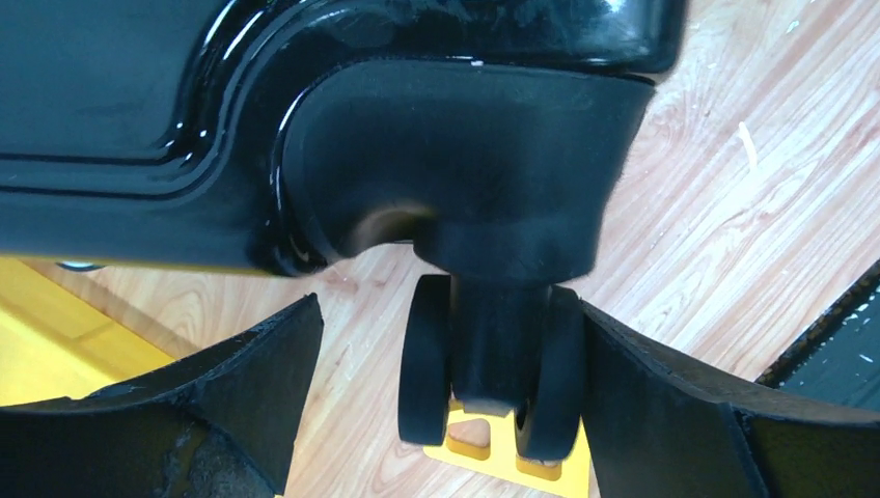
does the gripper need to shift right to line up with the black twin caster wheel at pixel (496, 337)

Yep.

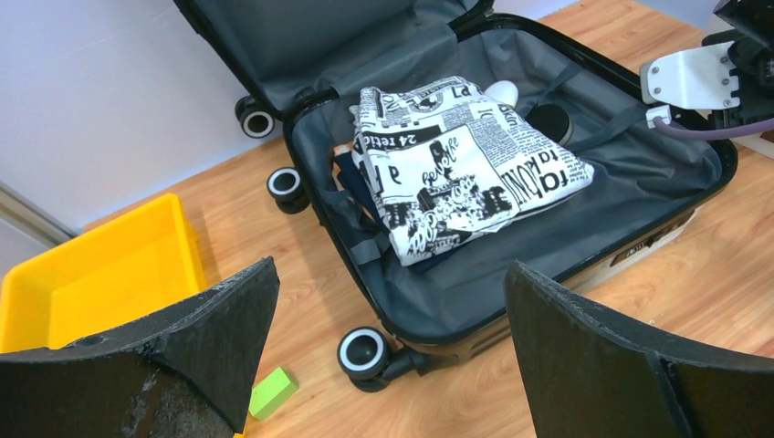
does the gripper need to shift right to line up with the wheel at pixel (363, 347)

Nope.

